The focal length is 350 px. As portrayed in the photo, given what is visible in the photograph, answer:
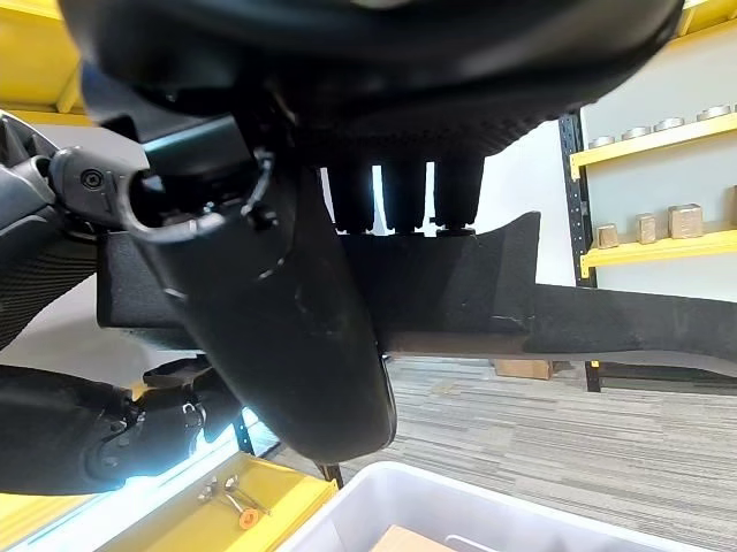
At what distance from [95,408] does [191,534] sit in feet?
2.755

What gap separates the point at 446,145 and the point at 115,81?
53mm

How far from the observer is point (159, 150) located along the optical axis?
52 millimetres

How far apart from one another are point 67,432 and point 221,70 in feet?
0.434

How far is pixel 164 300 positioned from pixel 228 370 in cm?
5.3

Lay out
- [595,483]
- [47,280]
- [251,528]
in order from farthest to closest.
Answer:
[595,483] > [251,528] > [47,280]

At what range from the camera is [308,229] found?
6.3cm

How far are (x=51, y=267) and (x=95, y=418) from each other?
0.053 meters

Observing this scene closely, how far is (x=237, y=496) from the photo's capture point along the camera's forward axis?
817 mm

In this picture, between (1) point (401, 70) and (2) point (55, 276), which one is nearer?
(1) point (401, 70)

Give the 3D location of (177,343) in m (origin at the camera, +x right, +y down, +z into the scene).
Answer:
(-0.063, 0.020, 0.115)

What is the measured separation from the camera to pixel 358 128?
0.184ft

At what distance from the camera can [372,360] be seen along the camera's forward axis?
0.258ft

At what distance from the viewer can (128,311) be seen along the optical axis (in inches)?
4.38

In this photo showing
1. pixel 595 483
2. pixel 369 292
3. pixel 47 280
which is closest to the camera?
pixel 369 292

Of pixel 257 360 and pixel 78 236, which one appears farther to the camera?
pixel 78 236

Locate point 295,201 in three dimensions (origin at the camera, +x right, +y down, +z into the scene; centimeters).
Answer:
(-1.2, -1.4, 6.1)

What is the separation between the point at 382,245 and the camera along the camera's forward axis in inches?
3.51

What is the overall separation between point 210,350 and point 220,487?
978mm

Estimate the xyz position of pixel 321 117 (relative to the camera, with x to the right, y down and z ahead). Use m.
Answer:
(-0.007, -0.025, 0.053)

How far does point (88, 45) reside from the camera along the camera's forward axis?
1.72 inches

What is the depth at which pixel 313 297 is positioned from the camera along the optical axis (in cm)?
6.6

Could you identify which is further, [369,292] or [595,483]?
[595,483]
